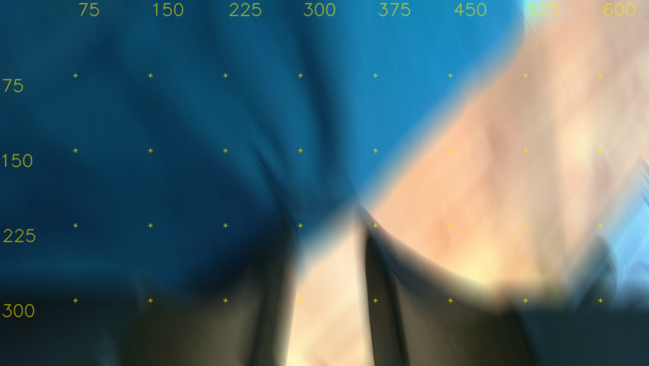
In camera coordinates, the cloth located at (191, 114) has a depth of 4.6 inches.
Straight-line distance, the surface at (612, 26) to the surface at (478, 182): 8.5 inches.
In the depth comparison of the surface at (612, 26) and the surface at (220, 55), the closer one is the surface at (220, 55).
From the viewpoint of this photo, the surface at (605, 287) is 19.3 inches away.
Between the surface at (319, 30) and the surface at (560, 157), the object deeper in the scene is the surface at (560, 157).
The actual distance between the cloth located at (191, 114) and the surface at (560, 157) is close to 13.4 inches.
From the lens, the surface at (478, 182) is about 9.8 inches away.
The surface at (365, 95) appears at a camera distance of 5.6 inches.
